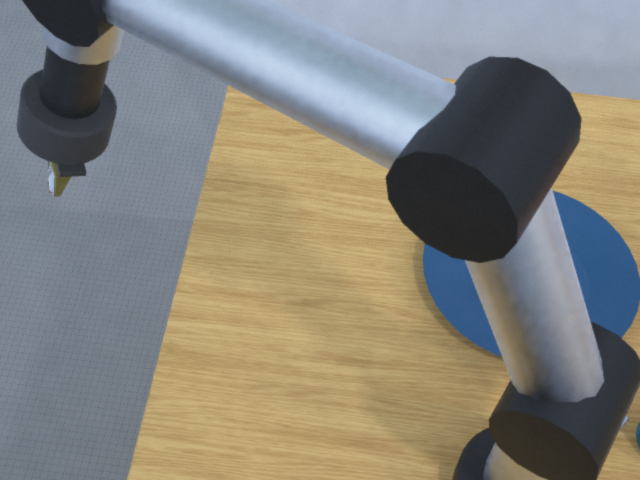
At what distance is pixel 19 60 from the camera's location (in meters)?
2.133

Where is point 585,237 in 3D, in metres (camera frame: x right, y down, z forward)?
(0.284, -0.003, 0.950)

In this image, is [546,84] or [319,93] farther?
[319,93]

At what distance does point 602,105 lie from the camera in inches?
42.63

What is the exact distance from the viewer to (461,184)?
46.8cm

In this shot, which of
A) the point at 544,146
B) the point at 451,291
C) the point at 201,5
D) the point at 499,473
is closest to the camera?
the point at 544,146

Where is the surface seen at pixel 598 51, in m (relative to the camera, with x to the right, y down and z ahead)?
(0.429, -0.290, 1.366)

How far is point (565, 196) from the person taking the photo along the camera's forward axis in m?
0.971

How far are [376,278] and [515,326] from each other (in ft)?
1.223

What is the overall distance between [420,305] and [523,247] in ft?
1.306

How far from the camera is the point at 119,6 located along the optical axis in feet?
2.019

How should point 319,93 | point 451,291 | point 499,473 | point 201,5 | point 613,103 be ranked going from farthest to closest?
point 613,103 > point 451,291 > point 499,473 > point 201,5 > point 319,93

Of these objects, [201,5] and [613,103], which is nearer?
[201,5]

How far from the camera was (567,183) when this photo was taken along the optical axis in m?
1.008

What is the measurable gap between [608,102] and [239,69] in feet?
2.173

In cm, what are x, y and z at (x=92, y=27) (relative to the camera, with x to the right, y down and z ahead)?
(-16.4, -15.3, 64.0)

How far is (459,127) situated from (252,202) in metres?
0.525

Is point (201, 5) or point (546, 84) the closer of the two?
point (546, 84)

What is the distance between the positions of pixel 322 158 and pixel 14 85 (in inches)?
51.79

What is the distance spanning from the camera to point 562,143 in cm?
49.4

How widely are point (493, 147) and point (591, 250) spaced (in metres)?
0.522

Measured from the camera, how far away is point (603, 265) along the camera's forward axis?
93.0cm

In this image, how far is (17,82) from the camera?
209.0 centimetres
